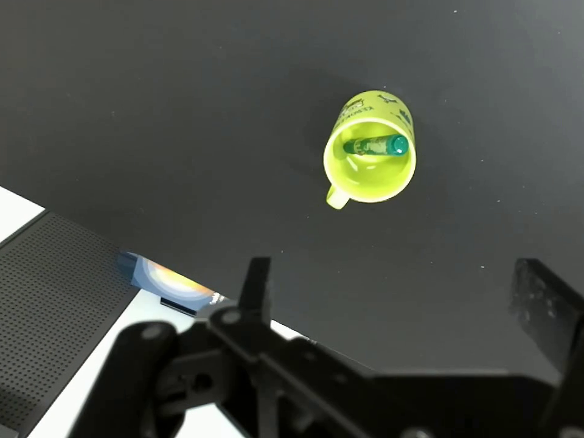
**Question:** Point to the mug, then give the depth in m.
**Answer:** (371,183), 0.456 m

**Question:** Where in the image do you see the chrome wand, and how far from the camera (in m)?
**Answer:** Not in the image.

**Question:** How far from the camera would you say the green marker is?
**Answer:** 0.413 m.

